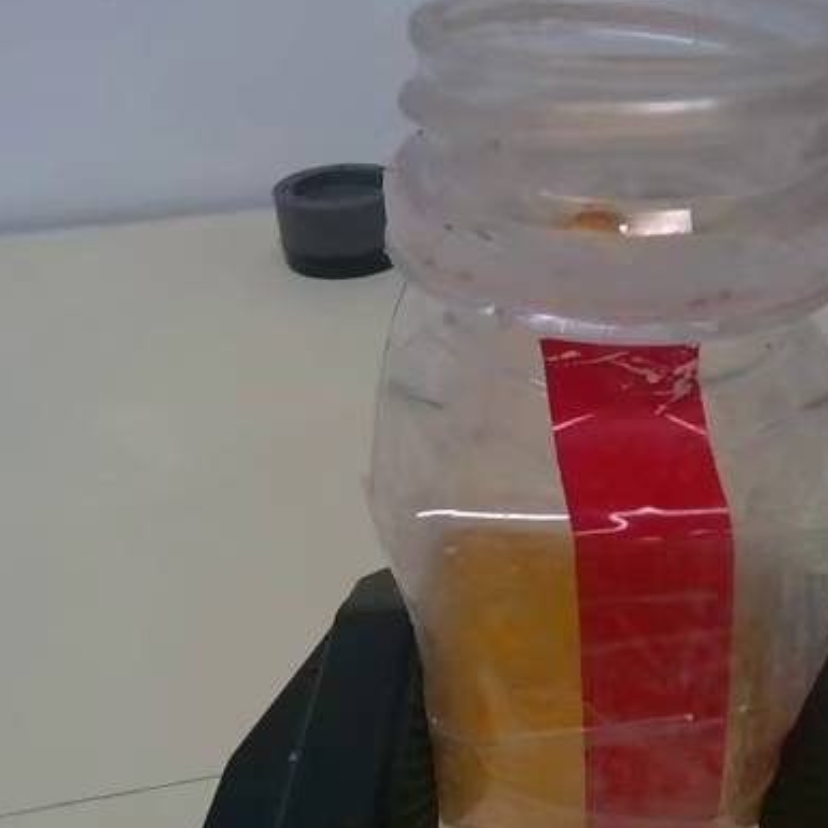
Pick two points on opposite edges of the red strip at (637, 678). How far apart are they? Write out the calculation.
Real span ≈ 1.1 cm
Opposite edges: (581, 681), (727, 675)
Span in pixels = √((727 − 581)² + (681 − 675)²) = 146 px
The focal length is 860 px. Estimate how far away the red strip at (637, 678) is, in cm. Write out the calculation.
Depth = focal length × real span / span in pixels = 860 × 1.1 / 146 = 6.5 cm
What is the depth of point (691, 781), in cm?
6.8
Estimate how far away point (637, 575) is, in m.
0.06
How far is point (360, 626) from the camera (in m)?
0.07
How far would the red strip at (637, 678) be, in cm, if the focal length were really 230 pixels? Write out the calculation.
Depth = focal length × real span / span in pixels = 230 × 1.1 / 146 = 1.7 cm
